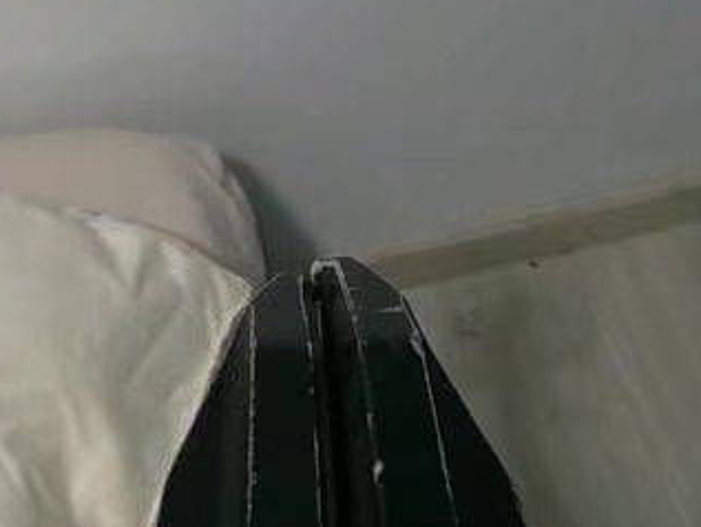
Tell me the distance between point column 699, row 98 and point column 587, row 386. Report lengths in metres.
I get 0.289 m.

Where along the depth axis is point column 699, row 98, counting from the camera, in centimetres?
Roughly 82.1 cm from the viewpoint.

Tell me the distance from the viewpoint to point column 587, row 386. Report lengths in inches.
Its depth is about 36.2 in.

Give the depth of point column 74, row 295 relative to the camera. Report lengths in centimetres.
Its depth is about 43.6 cm.

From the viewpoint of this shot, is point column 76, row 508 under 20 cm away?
No

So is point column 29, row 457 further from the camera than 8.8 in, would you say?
Yes

